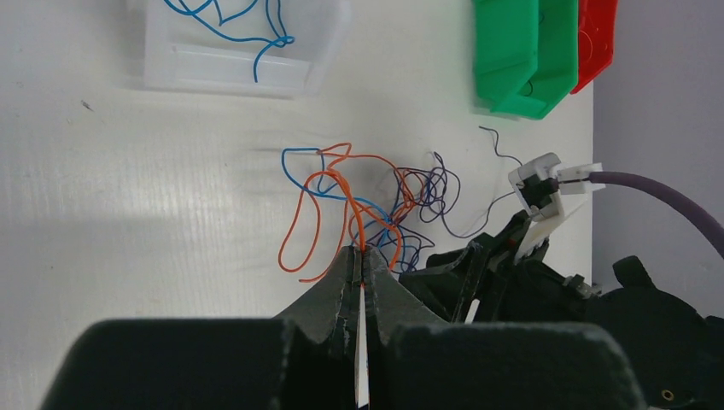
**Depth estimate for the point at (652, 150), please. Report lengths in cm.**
70.3 centimetres

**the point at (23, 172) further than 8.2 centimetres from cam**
yep

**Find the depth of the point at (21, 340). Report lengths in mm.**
202 millimetres

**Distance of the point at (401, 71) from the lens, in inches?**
14.9 inches

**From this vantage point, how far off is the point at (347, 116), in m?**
0.338 metres

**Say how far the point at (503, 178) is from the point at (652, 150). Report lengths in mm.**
416 millimetres

